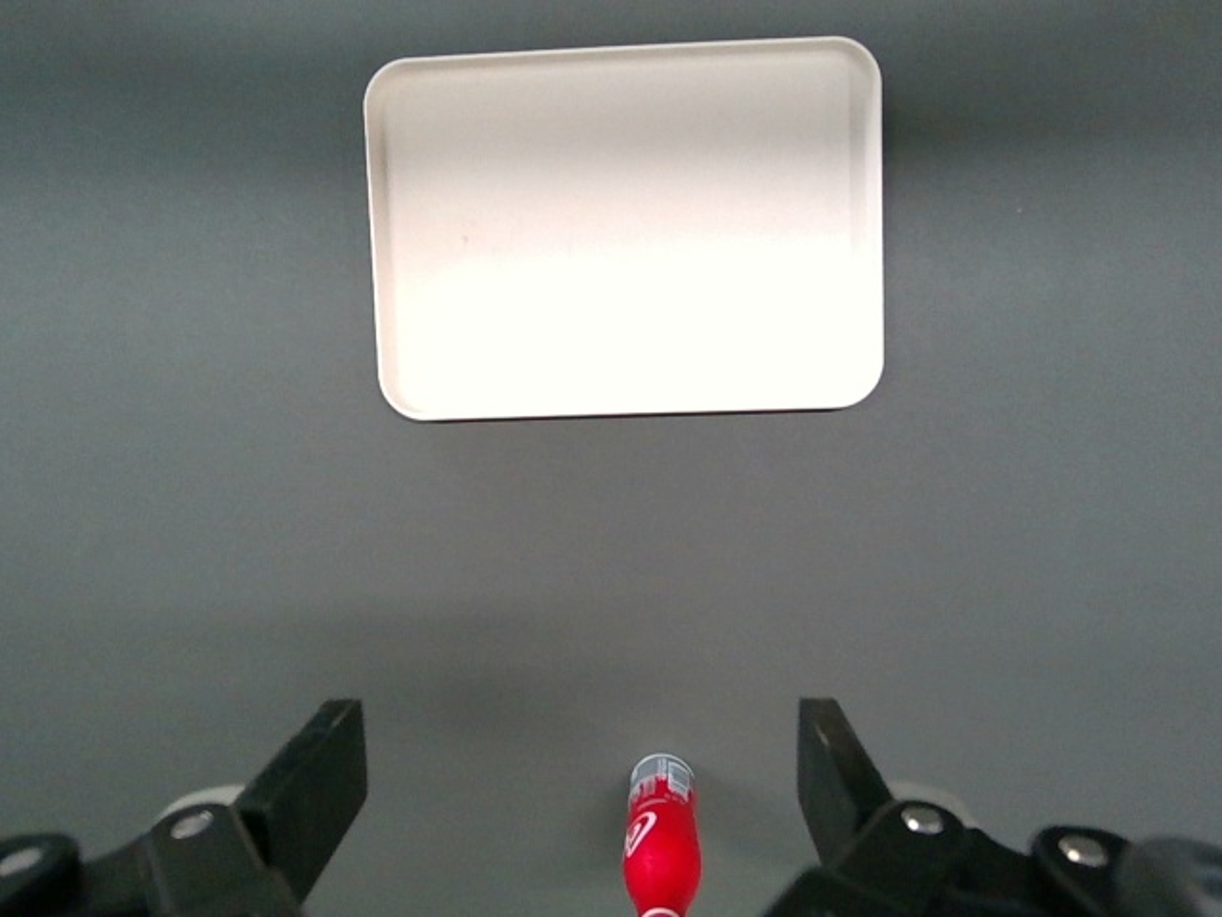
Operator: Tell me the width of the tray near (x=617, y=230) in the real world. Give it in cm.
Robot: approximately 27cm
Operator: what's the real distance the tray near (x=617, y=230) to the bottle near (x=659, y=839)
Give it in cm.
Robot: approximately 42cm
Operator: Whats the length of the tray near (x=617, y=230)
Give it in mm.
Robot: approximately 378mm
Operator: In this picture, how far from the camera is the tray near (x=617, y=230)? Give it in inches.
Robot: approximately 22in
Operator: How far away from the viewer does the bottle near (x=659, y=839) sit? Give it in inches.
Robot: approximately 19in
